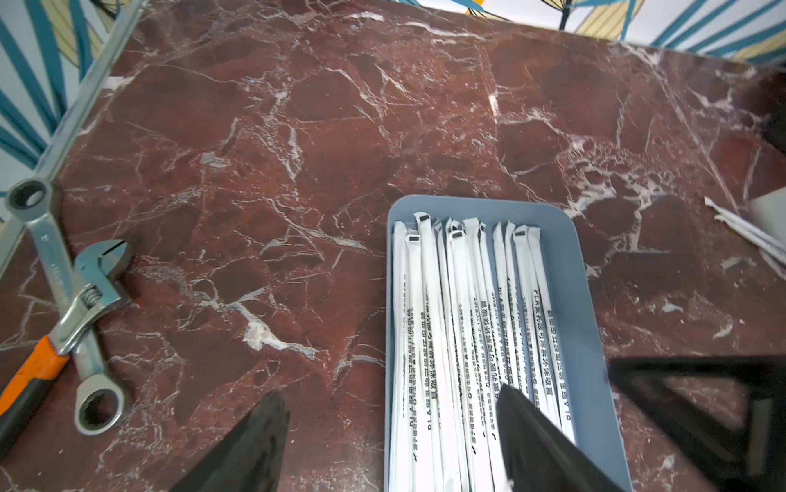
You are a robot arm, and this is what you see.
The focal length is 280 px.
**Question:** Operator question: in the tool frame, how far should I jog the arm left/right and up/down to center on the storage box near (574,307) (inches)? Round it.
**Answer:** Right 7 inches, down 3 inches.

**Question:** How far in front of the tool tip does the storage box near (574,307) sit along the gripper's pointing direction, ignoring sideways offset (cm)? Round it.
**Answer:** 14 centimeters.

